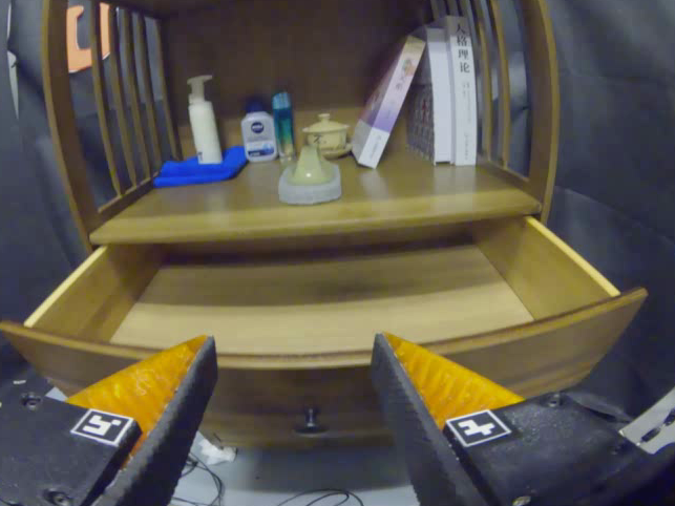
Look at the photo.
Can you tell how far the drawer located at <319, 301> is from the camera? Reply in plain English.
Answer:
Somewhere near 400 millimetres.
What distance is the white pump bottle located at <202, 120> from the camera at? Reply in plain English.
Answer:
512 millimetres, roughly.
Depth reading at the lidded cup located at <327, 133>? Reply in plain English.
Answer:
545 millimetres from the camera.
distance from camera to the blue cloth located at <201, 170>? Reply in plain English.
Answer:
Looks like 501 millimetres.
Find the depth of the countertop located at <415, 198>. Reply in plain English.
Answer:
Depth: 379 millimetres.
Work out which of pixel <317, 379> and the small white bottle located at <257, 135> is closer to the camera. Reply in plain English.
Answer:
Pixel <317, 379> is the nearer one.
